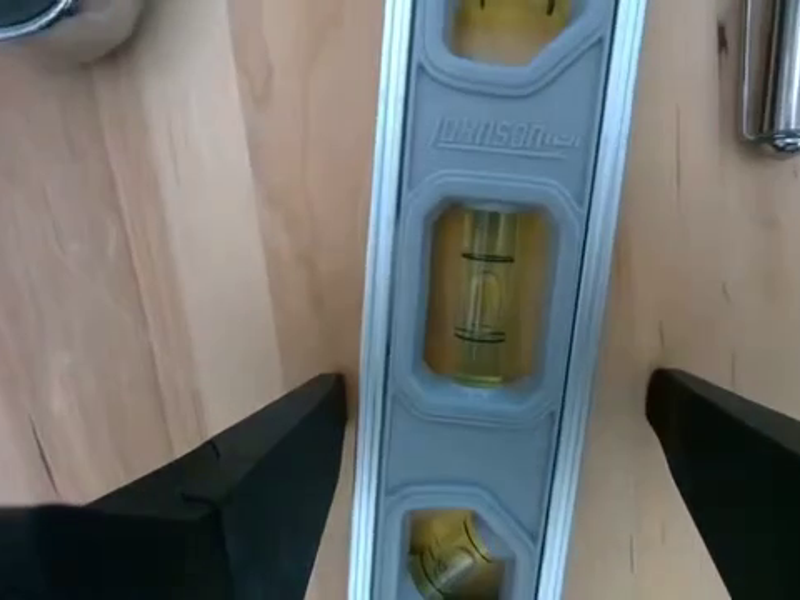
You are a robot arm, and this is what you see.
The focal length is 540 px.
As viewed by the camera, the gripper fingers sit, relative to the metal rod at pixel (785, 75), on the left.
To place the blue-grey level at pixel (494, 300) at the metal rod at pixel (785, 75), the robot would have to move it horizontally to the right in the image.
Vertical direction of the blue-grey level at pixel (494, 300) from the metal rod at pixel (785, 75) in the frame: down
